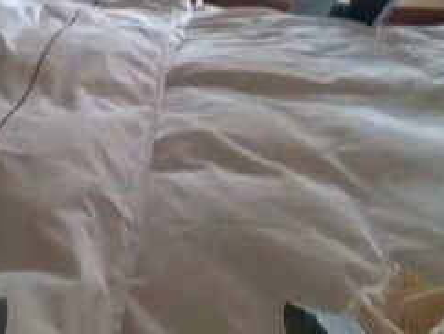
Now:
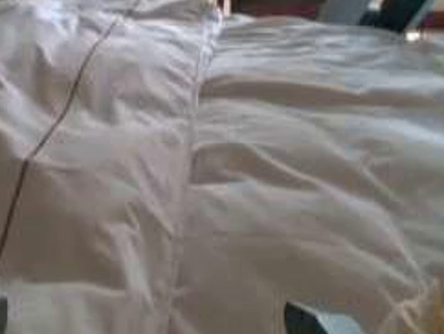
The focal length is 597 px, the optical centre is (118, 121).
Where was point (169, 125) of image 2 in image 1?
[132, 112]
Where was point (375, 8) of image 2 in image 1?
[344, 1]
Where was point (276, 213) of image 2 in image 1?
[239, 200]
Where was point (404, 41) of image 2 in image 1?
[373, 32]
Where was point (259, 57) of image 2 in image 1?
[228, 47]
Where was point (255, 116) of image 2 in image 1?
[221, 104]
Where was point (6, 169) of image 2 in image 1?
out of view
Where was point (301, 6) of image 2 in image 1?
out of view
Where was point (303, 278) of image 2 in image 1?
[265, 265]
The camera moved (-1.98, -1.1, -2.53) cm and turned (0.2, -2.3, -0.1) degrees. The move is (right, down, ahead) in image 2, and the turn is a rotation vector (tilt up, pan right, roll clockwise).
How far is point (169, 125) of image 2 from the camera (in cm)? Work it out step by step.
In image 1: (132, 112)
Lens distortion: small
Corrected for the turn = (132, 112) rotated by (-0.2, 2.3, 0.1) degrees = (156, 114)
Disparity in x = 156 − 169 = -13 px
Pixels from centre = 156 − 118 = 38 px
Depth = (focal length × move right − pixels from centre × move ahead) / disparity = (597 × (-1.98) − 38 × (-2.53)) / (-13) = (-1182.06 − (-96.14)) / (-13) = -1085.92 / (-13) = 83.5 cm
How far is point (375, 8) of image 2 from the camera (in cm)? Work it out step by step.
In image 1: (344, 1)
Lens distortion: small, but non-square pixels can throw off triangulation
Estimated depth ≈ 180.9 cm
